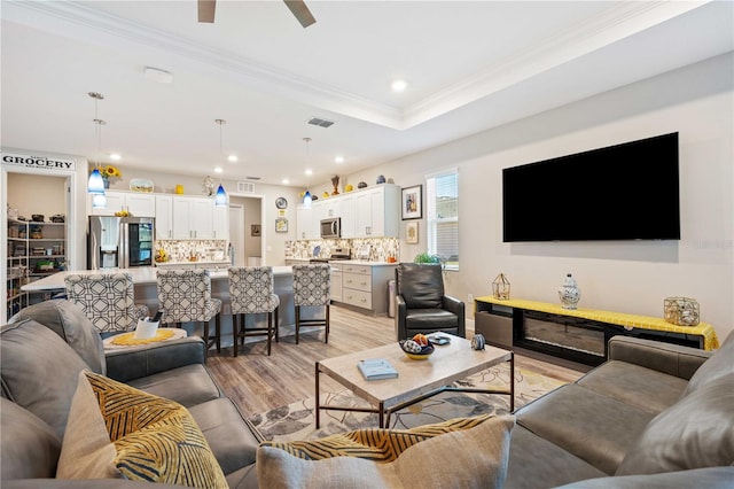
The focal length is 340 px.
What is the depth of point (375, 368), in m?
2.035
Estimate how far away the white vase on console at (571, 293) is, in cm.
346.3
